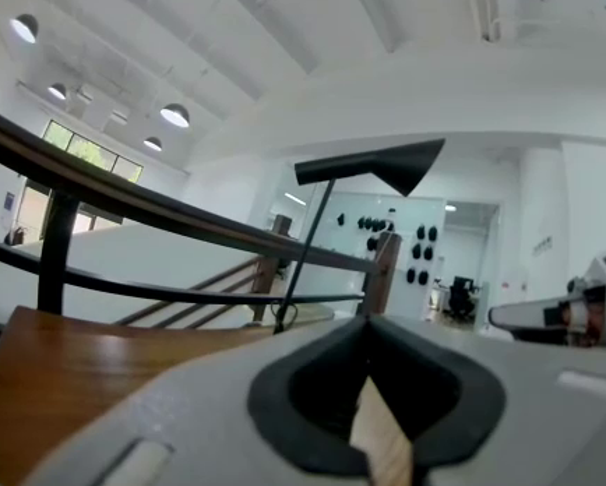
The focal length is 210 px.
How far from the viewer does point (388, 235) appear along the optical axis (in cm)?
157.9

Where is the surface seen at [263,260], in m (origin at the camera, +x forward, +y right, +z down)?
(2.581, -0.472, 0.208)

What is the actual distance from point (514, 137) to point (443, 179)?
2240 millimetres

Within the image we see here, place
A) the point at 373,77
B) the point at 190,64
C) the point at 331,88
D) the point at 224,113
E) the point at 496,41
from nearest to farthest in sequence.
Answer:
the point at 496,41, the point at 373,77, the point at 331,88, the point at 190,64, the point at 224,113

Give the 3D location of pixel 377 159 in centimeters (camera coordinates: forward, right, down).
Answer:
(35.7, 13.6, -15.6)

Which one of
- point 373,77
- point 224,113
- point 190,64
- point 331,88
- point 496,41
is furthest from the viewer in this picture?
point 224,113

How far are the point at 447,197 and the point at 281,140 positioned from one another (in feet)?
9.33

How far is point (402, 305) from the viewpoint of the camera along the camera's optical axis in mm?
3188

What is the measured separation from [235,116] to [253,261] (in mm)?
3935

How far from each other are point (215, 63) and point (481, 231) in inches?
289.57

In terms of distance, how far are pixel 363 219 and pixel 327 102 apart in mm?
2259

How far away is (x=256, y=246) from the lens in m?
0.68

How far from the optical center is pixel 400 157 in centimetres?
32.9

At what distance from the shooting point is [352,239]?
4026mm

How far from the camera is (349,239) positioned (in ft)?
13.34

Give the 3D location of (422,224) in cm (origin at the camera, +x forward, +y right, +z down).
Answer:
(317.6, 200.4, -28.5)

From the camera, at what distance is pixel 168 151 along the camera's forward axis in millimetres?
5380

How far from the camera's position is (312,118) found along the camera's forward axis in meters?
2.54

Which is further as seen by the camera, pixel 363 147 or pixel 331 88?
pixel 331 88

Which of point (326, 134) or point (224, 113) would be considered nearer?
point (326, 134)

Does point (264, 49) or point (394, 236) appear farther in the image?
point (264, 49)

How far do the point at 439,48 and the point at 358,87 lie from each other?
1.12m

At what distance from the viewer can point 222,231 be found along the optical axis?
591mm
